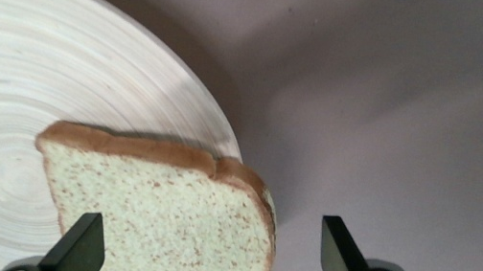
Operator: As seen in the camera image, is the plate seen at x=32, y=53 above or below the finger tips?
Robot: Above
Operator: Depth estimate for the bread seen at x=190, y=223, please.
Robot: 210 millimeters
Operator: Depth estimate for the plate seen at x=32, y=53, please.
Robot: 198 millimeters
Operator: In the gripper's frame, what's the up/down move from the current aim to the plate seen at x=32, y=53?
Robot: Up 74 millimeters
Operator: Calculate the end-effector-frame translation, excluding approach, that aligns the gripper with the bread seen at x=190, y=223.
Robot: Left 17 millimeters, then down 22 millimeters
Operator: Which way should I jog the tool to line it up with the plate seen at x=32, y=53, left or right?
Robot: Left
